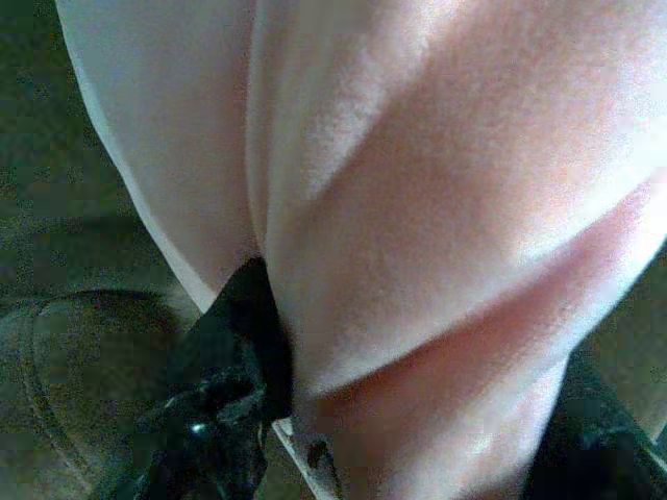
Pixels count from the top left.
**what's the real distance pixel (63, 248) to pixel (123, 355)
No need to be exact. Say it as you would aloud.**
ninety-seven millimetres

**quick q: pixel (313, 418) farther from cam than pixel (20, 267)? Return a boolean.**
false

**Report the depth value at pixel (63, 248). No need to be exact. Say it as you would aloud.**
three hundred twenty-two millimetres

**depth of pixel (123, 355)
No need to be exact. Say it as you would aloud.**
three hundred six millimetres

